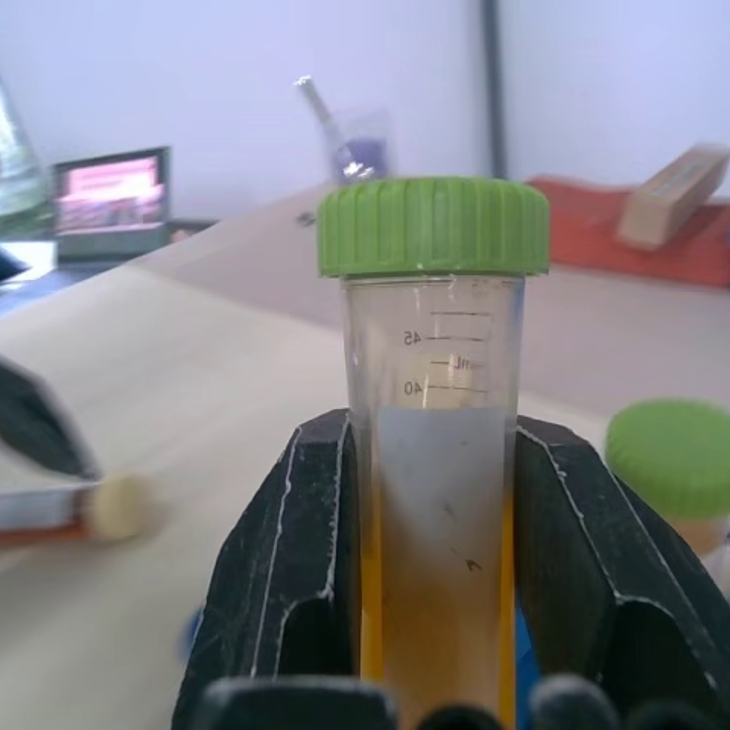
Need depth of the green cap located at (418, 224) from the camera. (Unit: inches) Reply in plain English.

The range from the camera to the green cap located at (418, 224) is 2.9 inches.

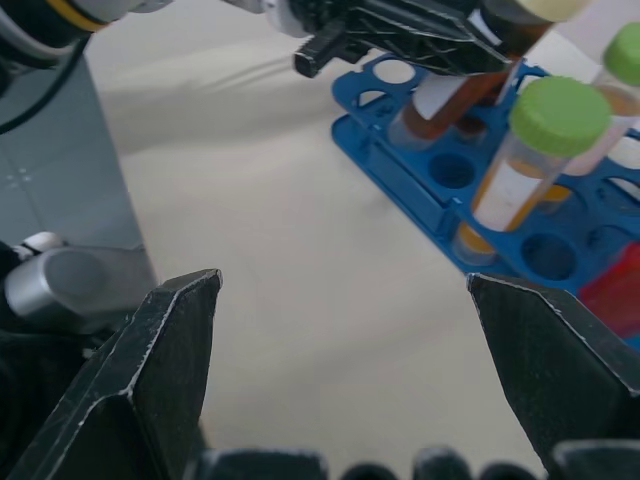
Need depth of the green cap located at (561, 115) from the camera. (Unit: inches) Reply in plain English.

The range from the camera to the green cap located at (561, 115) is 6.1 inches.

